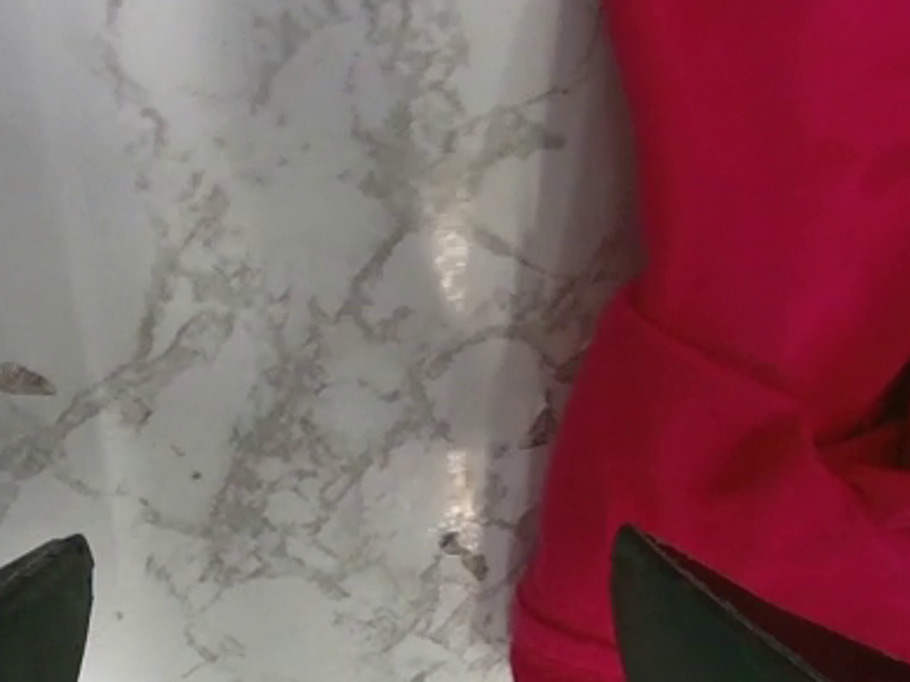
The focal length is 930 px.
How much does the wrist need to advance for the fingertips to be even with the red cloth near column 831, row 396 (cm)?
3.3
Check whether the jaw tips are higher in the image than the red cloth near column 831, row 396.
no
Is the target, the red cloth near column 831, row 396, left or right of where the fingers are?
right
